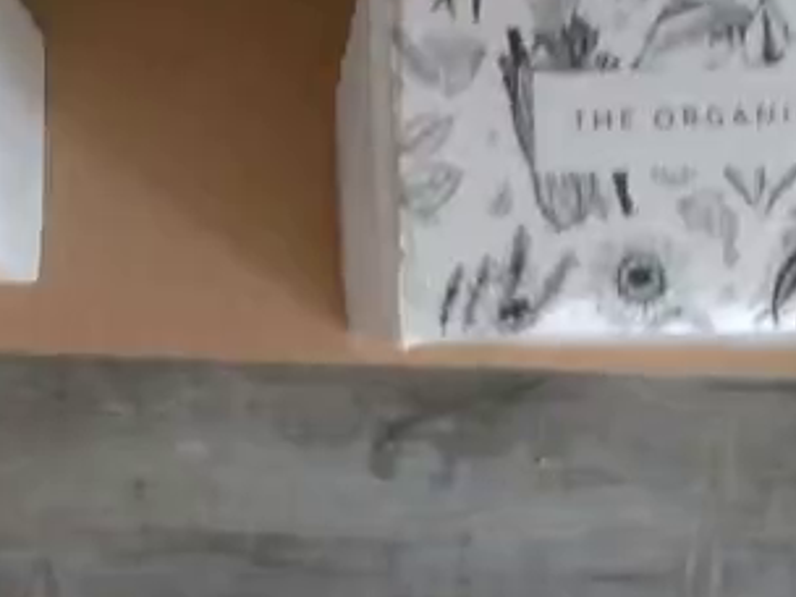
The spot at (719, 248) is 18.7 cm above the shelf.
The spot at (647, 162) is 18.8 cm above the shelf.
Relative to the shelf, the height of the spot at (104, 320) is 0.0 cm.
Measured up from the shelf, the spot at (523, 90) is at 18.9 cm.
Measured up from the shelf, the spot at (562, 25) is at 18.9 cm.
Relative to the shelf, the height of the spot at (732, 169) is 18.8 cm.
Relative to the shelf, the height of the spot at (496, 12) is 18.9 cm.
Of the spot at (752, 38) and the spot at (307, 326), the spot at (752, 38) is higher.
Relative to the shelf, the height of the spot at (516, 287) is 18.6 cm.
